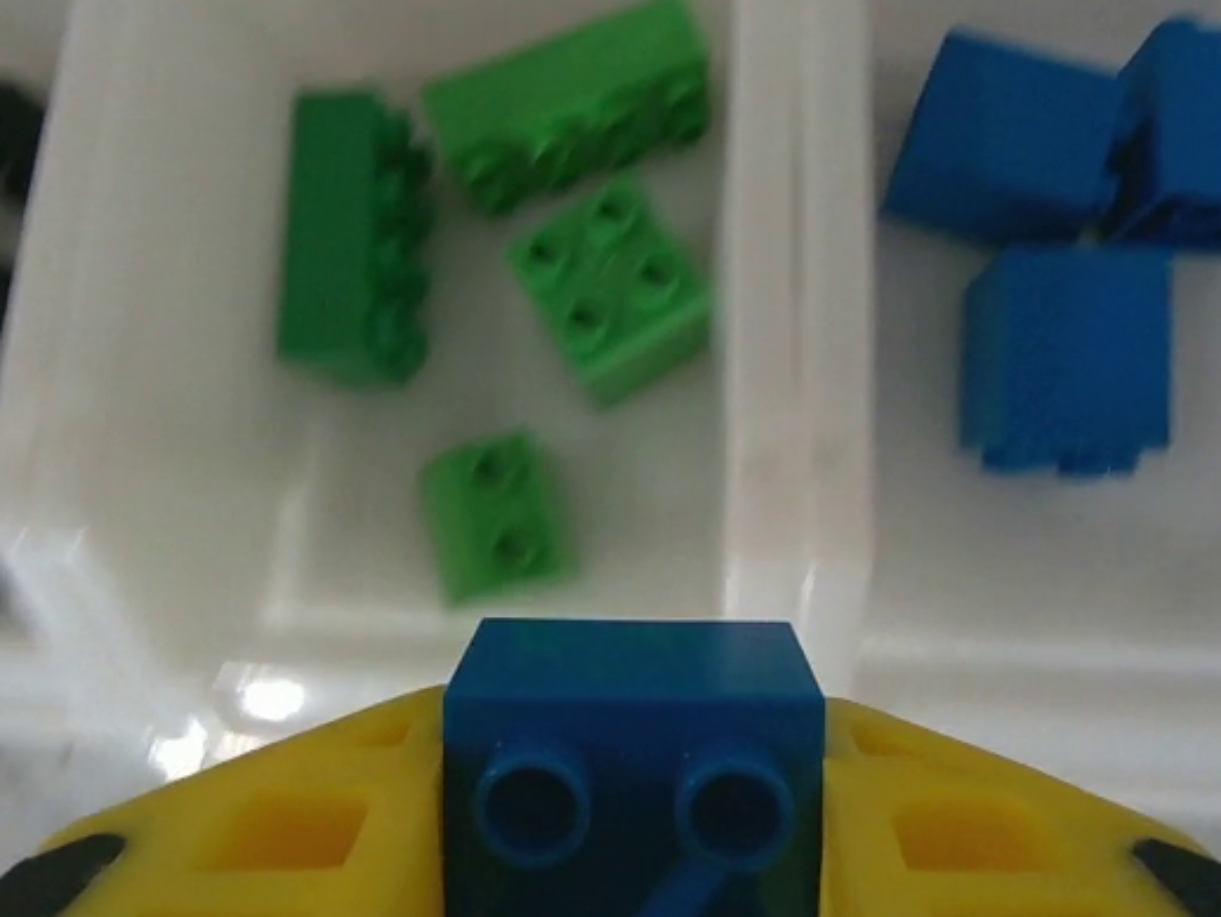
Would a ruler show the small blue hard-plastic lego brick at (1007, 147) as wider than 29 mm? Yes or no? Yes.
What's the depth to the small blue hard-plastic lego brick at (1007, 147)? Estimated at 191 mm.
